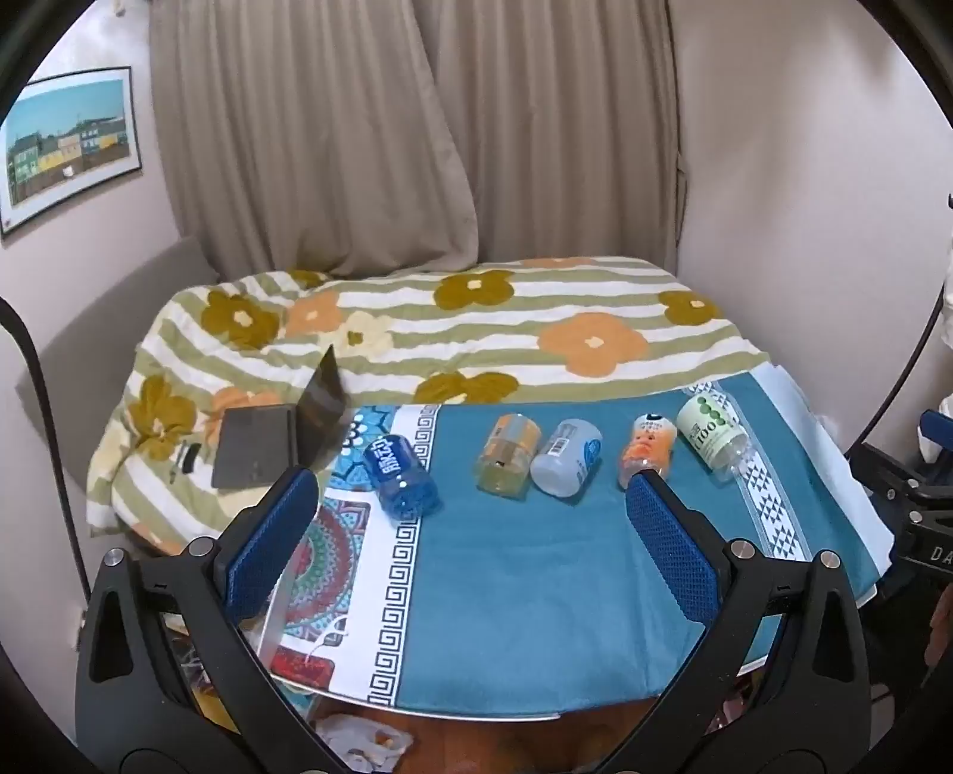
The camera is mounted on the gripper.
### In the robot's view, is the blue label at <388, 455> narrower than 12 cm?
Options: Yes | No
Yes

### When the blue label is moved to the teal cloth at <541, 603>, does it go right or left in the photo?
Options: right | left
right

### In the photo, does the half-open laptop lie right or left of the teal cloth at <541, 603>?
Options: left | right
left

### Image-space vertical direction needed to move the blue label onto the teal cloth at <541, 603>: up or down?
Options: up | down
down

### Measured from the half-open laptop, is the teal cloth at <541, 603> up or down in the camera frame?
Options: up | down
down

